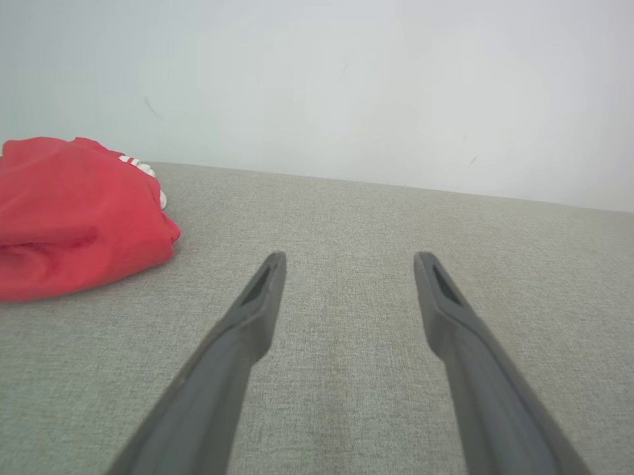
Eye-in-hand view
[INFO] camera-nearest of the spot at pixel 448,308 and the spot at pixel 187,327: spot at pixel 448,308
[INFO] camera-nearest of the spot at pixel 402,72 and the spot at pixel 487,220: spot at pixel 487,220
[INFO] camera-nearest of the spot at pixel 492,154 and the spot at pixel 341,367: spot at pixel 341,367
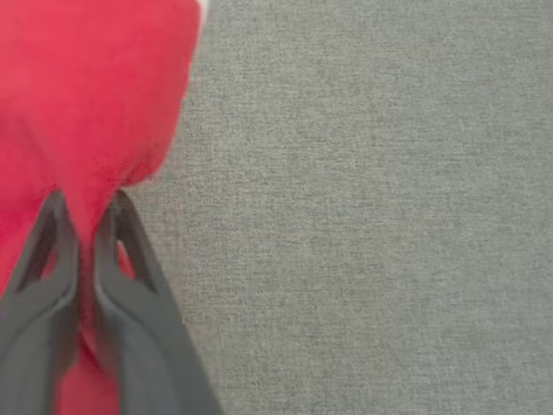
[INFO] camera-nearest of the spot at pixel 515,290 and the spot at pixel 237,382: spot at pixel 237,382
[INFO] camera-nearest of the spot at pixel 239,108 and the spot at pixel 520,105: spot at pixel 239,108
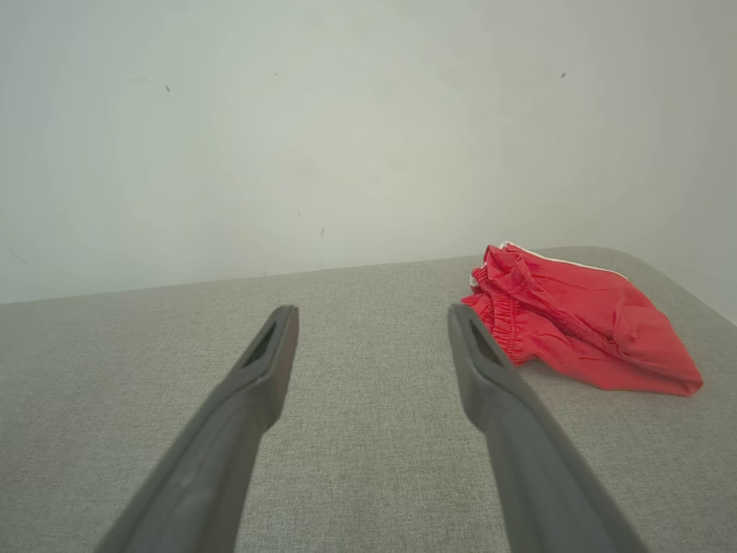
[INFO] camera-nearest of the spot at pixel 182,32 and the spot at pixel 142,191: spot at pixel 182,32
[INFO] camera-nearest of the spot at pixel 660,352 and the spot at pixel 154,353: spot at pixel 660,352
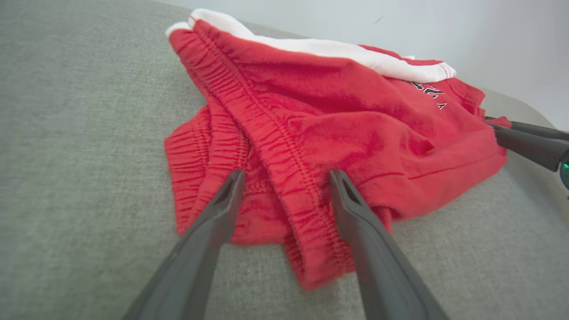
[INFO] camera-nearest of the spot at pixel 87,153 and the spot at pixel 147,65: spot at pixel 87,153
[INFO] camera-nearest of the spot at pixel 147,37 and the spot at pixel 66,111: spot at pixel 66,111
